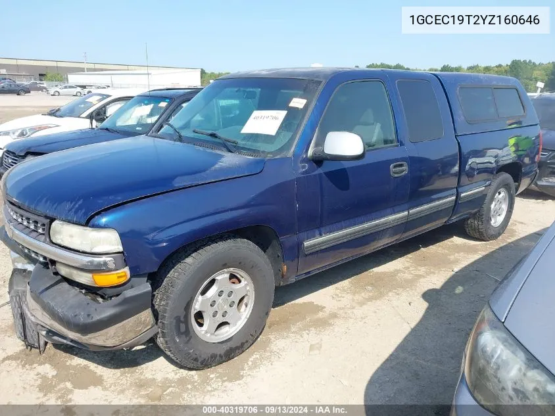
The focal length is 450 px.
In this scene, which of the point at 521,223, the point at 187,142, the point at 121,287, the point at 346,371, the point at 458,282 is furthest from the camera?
the point at 521,223

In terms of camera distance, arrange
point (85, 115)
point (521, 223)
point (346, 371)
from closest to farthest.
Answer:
1. point (346, 371)
2. point (521, 223)
3. point (85, 115)

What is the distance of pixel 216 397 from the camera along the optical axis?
2.66m

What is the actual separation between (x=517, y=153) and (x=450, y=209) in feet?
4.59

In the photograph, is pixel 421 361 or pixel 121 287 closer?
pixel 121 287

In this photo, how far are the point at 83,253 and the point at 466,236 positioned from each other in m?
4.69

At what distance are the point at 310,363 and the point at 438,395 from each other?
0.80m

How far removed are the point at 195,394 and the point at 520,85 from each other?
523cm

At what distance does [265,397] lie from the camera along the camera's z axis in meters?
2.66

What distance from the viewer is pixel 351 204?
136 inches

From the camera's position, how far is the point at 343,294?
396 centimetres

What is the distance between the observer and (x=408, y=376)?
2.87m

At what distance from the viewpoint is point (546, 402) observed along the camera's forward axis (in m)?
1.43

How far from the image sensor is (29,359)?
3003mm

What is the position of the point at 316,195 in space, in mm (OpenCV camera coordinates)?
(277, -89, 3191)

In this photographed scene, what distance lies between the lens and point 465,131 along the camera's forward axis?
451 centimetres

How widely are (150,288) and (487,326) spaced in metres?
1.68

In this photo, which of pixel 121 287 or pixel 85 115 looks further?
pixel 85 115

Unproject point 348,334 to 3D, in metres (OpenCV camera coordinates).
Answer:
(0.52, 0.94, 3.33)

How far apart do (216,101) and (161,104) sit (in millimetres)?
3354

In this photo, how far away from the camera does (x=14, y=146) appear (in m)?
6.12

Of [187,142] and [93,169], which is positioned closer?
[93,169]

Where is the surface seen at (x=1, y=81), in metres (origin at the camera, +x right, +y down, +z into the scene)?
(-29.47, -13.49, 48.12)
